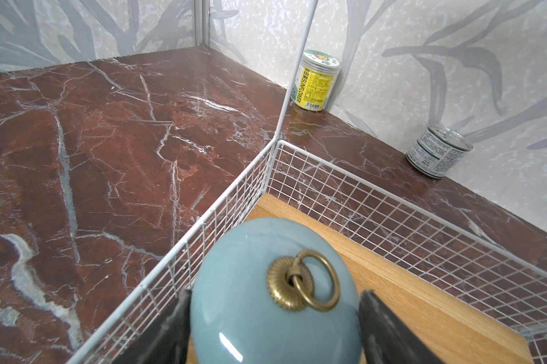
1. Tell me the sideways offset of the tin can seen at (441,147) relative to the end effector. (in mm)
right 275 mm
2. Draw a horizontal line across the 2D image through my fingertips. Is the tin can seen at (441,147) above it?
yes
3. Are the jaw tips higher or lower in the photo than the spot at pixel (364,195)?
lower
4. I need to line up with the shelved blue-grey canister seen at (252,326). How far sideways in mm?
left 9 mm
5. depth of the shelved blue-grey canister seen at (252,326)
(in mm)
77 mm
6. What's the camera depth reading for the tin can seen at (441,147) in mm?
347 mm
